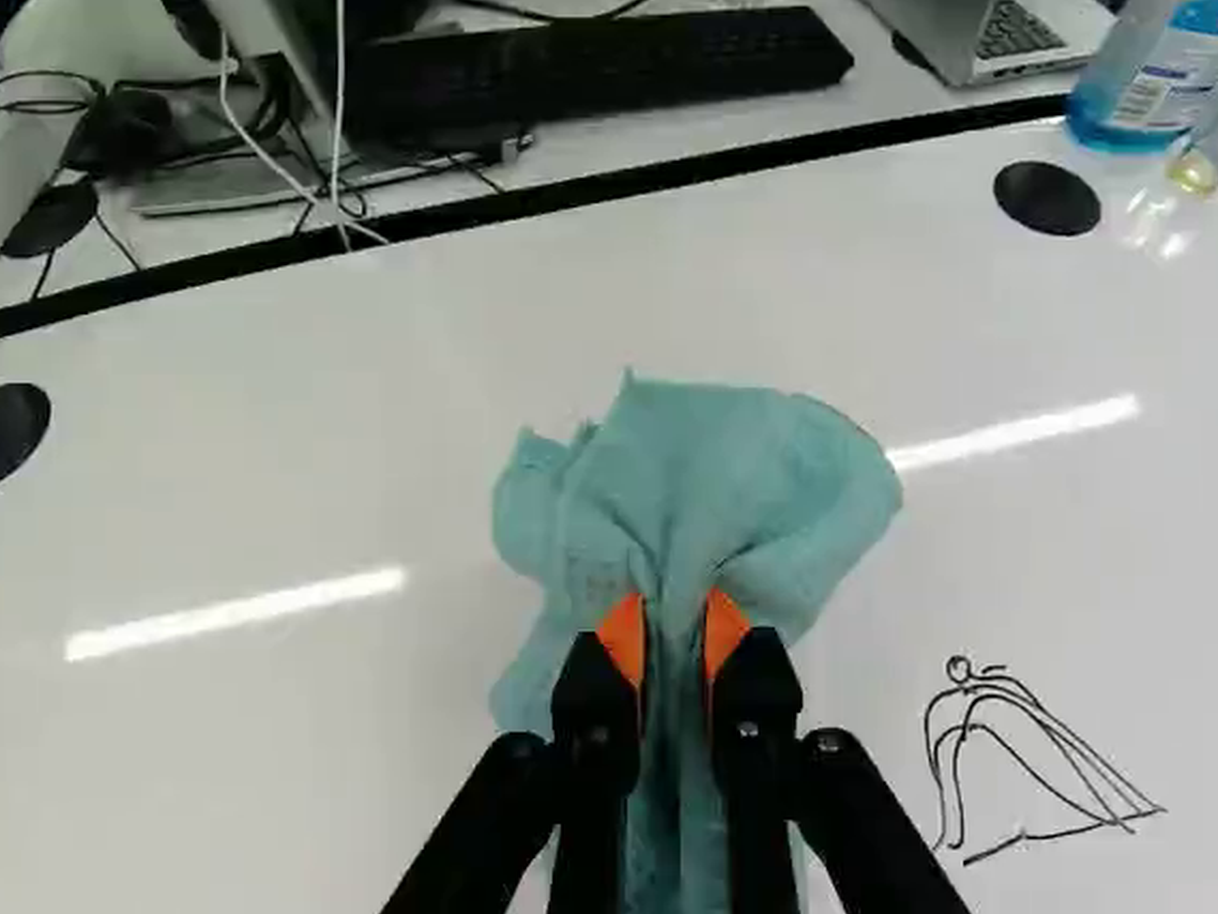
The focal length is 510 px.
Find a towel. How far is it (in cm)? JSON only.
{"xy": [752, 495], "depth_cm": 17.7}
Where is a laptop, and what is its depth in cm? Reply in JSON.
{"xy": [1009, 46], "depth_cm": 46.1}
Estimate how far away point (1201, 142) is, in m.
0.42
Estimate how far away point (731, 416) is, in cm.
18.1
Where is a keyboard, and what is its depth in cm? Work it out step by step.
Location: (424, 88)
Edges: (348, 103), (844, 48)
Apparent span = sqrt((844 - 348)^2 + (103 - 48)^2) = 499 px
Actual span: about 42.6 cm
Distance from the camera = focal length * actual span / apparent span = 510 * 42.6 / 499 = 43.5 cm
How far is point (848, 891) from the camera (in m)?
0.11
